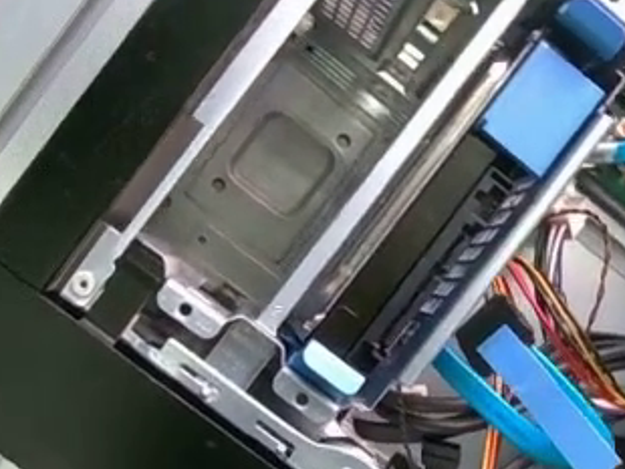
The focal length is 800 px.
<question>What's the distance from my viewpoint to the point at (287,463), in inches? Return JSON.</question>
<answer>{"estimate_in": 7.2}</answer>
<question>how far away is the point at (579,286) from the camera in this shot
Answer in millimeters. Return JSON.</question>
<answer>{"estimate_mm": 358}</answer>
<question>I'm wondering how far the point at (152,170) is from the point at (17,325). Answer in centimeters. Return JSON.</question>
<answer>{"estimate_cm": 4.6}</answer>
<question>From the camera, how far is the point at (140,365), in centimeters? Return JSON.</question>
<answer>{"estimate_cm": 18.3}</answer>
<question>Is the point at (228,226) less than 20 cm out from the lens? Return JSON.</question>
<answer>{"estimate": false}</answer>
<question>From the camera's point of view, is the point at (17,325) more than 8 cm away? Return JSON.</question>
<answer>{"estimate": true}</answer>
